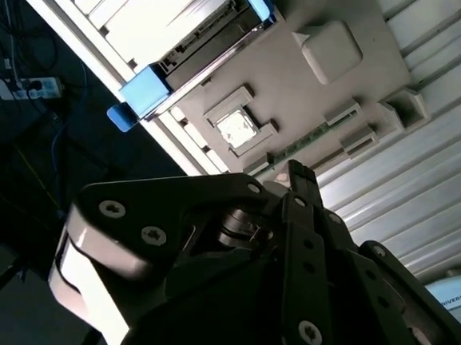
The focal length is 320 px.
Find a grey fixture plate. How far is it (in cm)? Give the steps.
Pixel: (292, 99)
Opposite edges: (207, 141), (390, 33)
Apparent size = √((390 − 207)² + (141 − 33)²) = 212 px
True size ≈ 21.5 cm
Distance from the camera = focal length × true size ÷ apparent size = 320 × 21.5 ÷ 212 = 32.5 cm
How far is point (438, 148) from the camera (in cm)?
36.4
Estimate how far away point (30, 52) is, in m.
1.054
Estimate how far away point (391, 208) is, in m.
0.404
